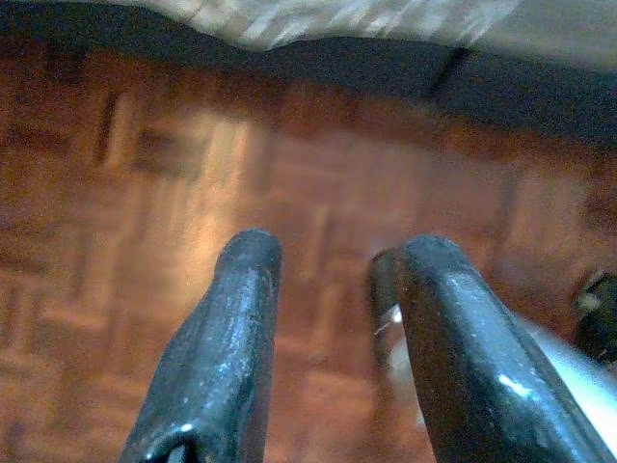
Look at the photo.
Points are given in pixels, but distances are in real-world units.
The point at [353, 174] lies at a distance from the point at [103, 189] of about 488 mm.
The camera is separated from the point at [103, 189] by 764 mm.
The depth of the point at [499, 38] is 387 mm.
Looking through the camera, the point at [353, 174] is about 696 mm away.
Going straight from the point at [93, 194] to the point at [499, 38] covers 736 mm.
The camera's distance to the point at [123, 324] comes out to 737 mm.
